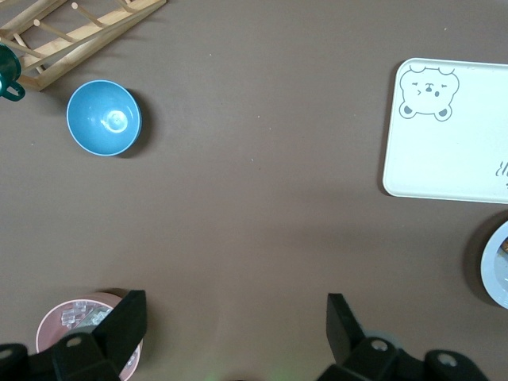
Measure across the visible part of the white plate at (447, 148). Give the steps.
Physical span ≈ 26.7 cm
Opposite edges: (445, 198), (454, 61)
Apparent span = √((454 − 445)² + (198 − 61)²) = 137 px
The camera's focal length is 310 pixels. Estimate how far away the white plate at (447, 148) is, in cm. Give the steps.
Distance from the camera = focal length × physical span ÷ apparent span = 310 × 26.7 ÷ 137 = 60.4 cm
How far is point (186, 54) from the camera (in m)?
0.587
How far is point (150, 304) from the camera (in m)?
0.664
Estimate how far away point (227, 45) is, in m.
0.585
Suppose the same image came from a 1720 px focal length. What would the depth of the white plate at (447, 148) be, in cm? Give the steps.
Distance from the camera = focal length × physical span ÷ apparent span = 1720 × 26.7 ÷ 137 = 335.2 cm
